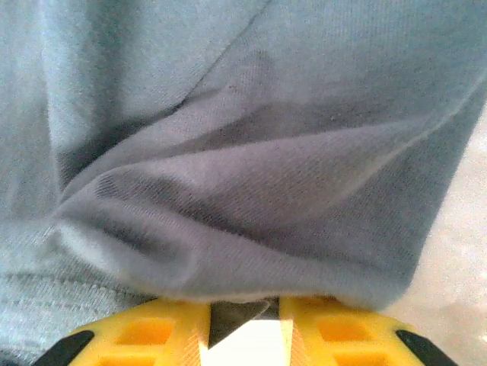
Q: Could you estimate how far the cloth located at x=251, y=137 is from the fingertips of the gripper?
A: Distance is 5.0 cm.
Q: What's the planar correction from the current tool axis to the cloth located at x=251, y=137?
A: Move the gripper 0.2 cm right and 4.8 cm up.
